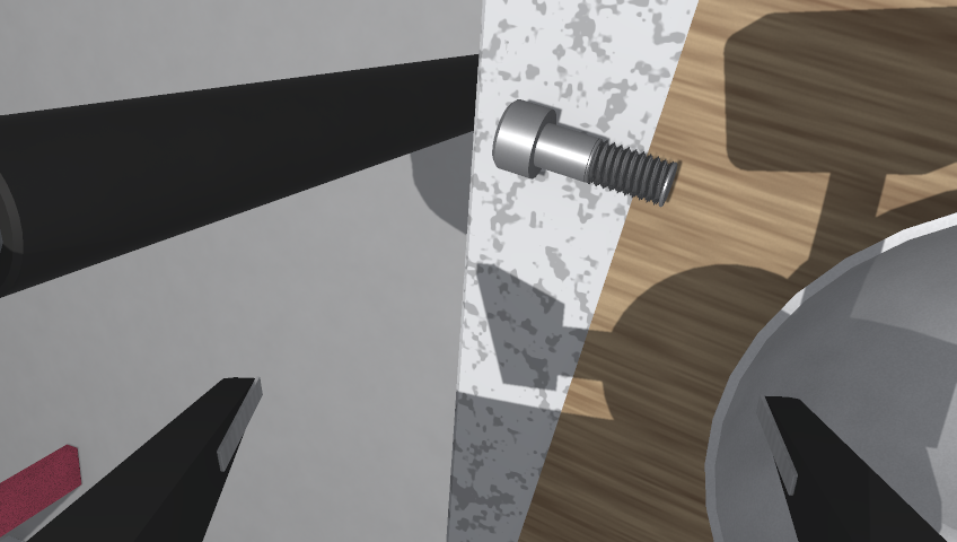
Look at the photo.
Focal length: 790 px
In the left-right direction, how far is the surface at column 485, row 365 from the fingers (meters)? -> Probably 0.011 meters to the left.
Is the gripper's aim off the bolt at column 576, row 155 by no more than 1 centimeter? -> no
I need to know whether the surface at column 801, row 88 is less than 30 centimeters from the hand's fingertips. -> yes
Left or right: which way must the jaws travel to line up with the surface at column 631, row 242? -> Going by the photo, right.
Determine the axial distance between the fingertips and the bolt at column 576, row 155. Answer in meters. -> 0.115 meters from the fingertips.
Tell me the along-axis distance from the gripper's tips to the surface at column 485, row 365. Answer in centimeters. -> It's 13.1 centimeters.
